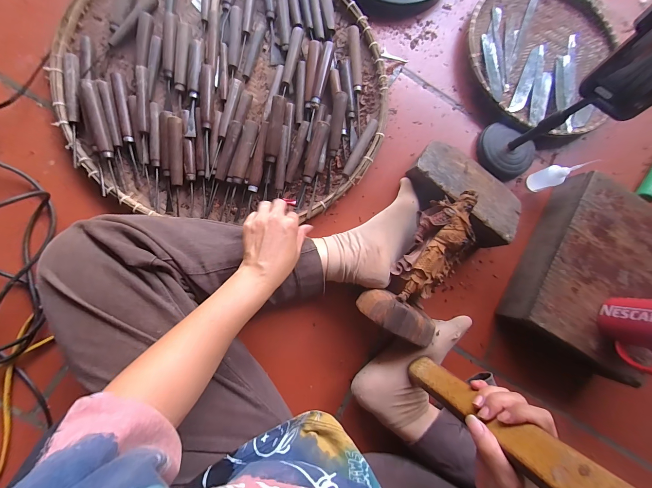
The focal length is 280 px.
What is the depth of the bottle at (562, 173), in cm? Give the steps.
Edges: (527, 189), (599, 160)
Real size ~ 13.8 cm
Size in pixels = sqrt((599 - 527)**2 + (189 - 160)**2) = 78 px
Distance = focal length * real size / size in pixels = 280 * 13.8 / 78 = 49.5 cm
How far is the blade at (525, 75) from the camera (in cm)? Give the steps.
Edges: (539, 45), (514, 112)
Real size ~ 14.5 cm
Size in pixels = sqrt((539 - 514)**2 + (112 - 45)**2) = 72 px
Distance = focal length * real size / size in pixels = 280 * 14.5 / 72 = 56.4 cm
